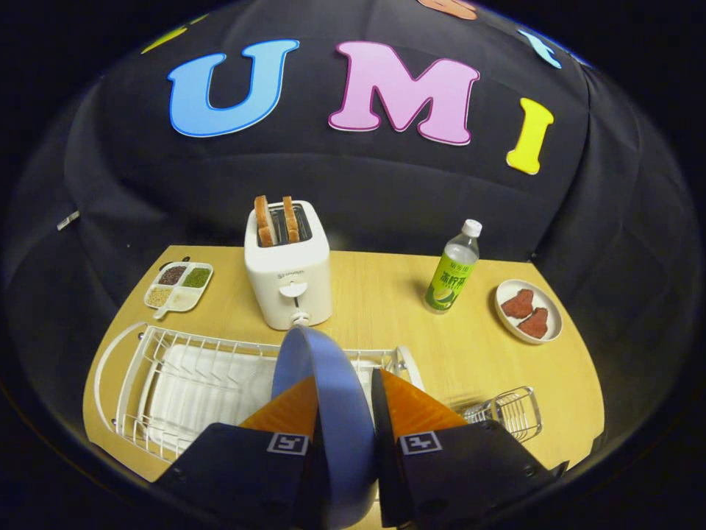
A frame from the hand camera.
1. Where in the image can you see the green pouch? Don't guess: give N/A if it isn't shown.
N/A
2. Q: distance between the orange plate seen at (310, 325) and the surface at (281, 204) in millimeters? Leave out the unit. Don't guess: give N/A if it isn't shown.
N/A
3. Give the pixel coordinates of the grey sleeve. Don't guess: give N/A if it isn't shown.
N/A
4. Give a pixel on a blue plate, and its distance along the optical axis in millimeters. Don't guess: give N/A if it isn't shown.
(328, 383), 103 mm
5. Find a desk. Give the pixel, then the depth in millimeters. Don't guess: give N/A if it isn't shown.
(387, 294), 477 mm
